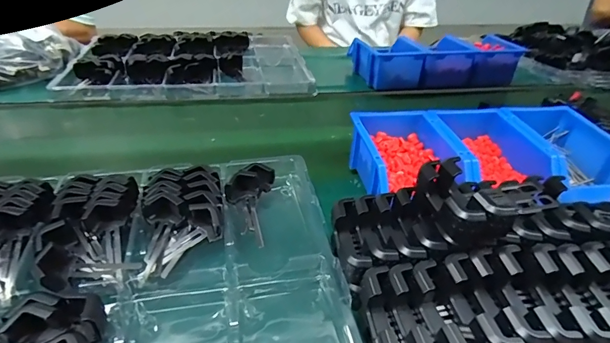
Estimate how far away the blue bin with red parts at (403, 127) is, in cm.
55.8
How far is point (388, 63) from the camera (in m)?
0.859
